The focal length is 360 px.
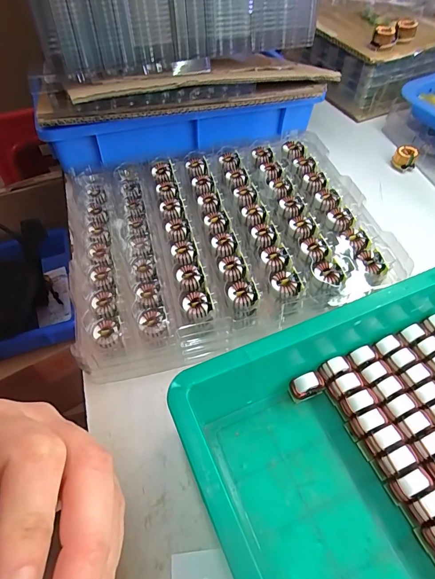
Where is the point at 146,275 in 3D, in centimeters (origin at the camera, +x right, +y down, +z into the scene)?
(-7.0, -1.4, 34.7)

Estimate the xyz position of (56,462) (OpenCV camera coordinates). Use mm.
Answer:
(-51, 55, 113)

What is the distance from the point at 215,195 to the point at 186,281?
12.2 centimetres

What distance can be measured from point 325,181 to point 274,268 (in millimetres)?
144

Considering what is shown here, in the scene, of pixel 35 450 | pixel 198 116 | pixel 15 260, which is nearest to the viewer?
pixel 35 450

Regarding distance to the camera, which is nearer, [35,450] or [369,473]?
[35,450]

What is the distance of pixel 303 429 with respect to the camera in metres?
0.285

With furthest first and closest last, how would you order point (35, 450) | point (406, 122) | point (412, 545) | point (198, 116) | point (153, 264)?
point (406, 122) > point (198, 116) > point (153, 264) > point (412, 545) > point (35, 450)

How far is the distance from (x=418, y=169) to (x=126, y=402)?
1.537 ft

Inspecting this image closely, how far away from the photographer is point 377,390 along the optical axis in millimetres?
275

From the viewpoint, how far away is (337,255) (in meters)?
0.333

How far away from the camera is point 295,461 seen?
0.271 metres

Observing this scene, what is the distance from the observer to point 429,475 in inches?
9.50

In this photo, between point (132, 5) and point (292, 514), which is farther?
point (132, 5)

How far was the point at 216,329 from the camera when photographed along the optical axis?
0.999 feet

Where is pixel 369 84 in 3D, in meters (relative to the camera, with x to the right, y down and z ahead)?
(0.227, -0.307, 0.531)

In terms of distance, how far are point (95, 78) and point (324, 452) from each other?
431mm

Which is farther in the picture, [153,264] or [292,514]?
[153,264]

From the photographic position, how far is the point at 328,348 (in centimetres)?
28.1

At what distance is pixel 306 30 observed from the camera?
431 millimetres

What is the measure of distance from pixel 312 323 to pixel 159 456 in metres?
0.156

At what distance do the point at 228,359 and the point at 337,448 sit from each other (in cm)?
11.9

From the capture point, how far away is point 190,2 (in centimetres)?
38.5
